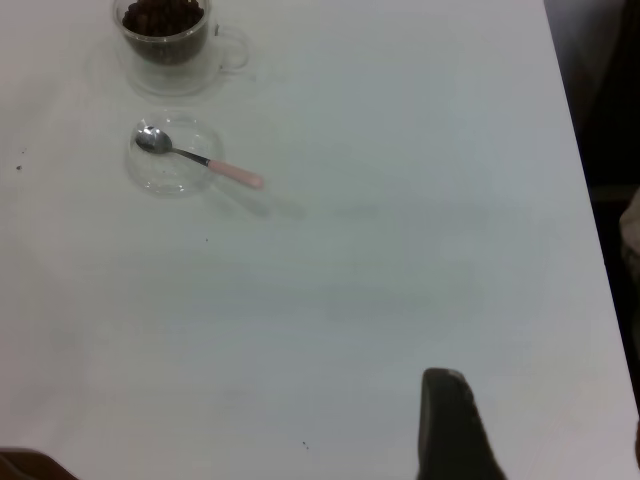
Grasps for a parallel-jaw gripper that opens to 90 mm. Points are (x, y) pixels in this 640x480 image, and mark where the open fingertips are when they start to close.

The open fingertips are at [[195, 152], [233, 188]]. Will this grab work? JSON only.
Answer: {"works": false, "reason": "finger_hits_object"}

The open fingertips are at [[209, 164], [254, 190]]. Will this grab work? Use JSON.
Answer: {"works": false, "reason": "too_narrow"}

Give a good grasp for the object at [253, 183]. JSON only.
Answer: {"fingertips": [[222, 191], [239, 165]]}

